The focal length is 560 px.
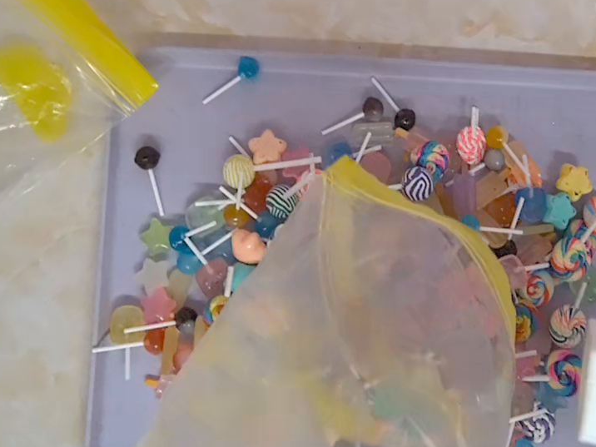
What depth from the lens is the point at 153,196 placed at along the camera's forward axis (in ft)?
1.20

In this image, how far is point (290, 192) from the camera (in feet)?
1.15

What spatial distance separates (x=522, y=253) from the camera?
0.35 m

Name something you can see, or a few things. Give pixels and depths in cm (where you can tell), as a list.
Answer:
- clear bag (353,335)
- lilac tray (586,96): 36.5 cm
- candies (422,174): 34.6 cm

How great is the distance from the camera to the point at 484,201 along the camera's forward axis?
1.160 ft

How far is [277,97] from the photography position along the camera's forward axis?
0.37 meters

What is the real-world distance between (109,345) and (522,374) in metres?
0.26

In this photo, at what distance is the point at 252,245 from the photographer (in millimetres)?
349

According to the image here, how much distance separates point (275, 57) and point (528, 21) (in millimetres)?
175

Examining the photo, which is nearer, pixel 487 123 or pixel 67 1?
pixel 67 1

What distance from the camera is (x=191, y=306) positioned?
1.165 ft

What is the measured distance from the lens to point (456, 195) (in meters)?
0.35

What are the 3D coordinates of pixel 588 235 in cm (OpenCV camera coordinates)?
(19.1, 0.7, 34.7)

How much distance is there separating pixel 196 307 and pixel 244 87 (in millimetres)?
136

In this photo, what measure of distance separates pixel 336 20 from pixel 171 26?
0.358ft

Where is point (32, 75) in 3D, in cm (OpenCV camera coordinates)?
(-16.3, -8.6, 37.0)
